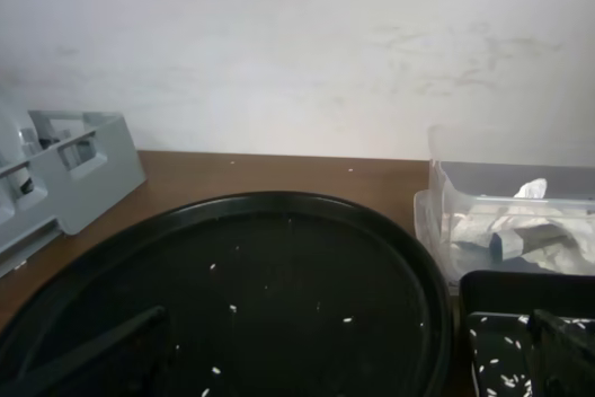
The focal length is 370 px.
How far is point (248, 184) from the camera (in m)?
0.547
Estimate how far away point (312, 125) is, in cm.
61.0
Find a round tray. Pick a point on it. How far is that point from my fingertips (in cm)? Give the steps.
Where the fingertips would meet: at (346, 327), depth ≈ 9.5 cm
Round tray: at (291, 289), depth ≈ 34.6 cm
Ahead = object depth - fingertip depth = 34.6 - 9.5 = 25.1 cm
Right of the fingertips ≈ -5.3 cm
Down from the fingertips ≈ 5.6 cm
Total distance = √(ahead² + right² + down²) = √(25.1² + (-5.3)² + 5.6²) = 26.3 cm
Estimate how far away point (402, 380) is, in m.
0.263
